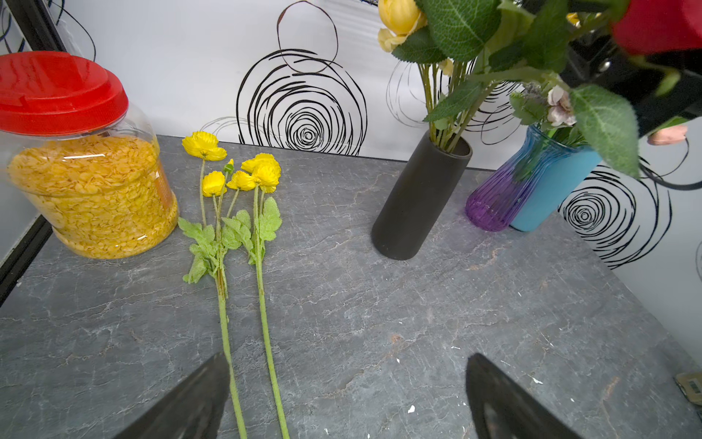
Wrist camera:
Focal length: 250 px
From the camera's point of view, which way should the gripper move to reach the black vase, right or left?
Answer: right
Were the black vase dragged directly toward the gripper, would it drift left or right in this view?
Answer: left
